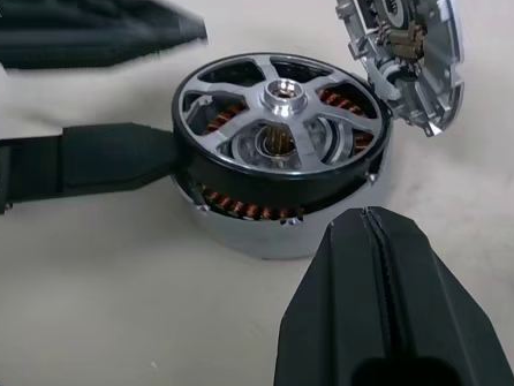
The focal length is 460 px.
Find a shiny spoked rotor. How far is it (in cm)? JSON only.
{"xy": [287, 115], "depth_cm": 19.0}
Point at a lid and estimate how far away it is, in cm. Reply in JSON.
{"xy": [402, 24], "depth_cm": 15.5}
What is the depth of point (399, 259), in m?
0.072
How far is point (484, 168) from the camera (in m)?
0.202
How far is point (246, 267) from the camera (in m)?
0.183
